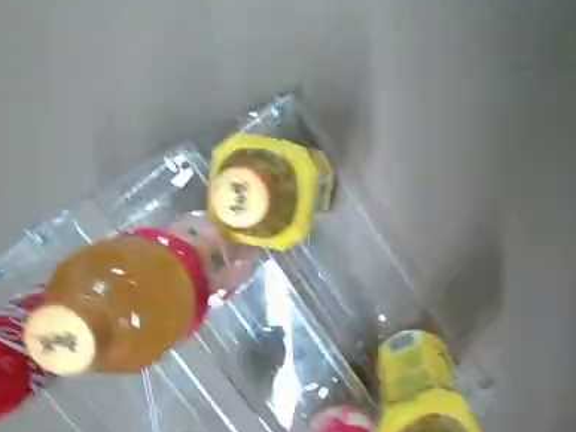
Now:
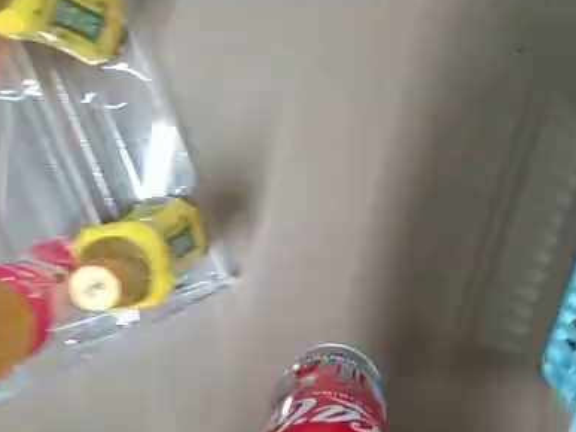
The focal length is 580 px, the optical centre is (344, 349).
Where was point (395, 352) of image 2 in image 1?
out of view
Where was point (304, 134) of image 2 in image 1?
[533, 227]
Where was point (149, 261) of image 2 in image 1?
[465, 430]
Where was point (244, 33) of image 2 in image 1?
[452, 146]
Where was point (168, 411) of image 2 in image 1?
out of view
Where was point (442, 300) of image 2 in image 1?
out of view
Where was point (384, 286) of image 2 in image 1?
out of view
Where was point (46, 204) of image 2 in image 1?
[286, 368]
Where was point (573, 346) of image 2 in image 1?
out of view
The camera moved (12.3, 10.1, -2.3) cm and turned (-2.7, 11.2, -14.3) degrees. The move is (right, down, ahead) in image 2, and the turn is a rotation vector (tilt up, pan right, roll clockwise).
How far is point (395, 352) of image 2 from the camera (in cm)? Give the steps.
In image 1: out of view, so can't triangulate
Depth ≈ 60.7 cm
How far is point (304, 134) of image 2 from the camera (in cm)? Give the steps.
In image 1: (533, 227)
Lens distortion: small
Corrected for the turn = (533, 227) rotated by (2.7, -11.2, 14.3) degrees = (442, 240)
Disparity in x = 442 - 304 = 138 px
Pixels from centre = 442 - 344 = 98 px
Depth = (focal length × move right - pixels from centre × move ahead) / disparity = (580 × 12.3 - 98 × (-2.3)) / 138 = (7134 - (-225.4)) / 138 = 7359.4 / 138 = 53.3 cm
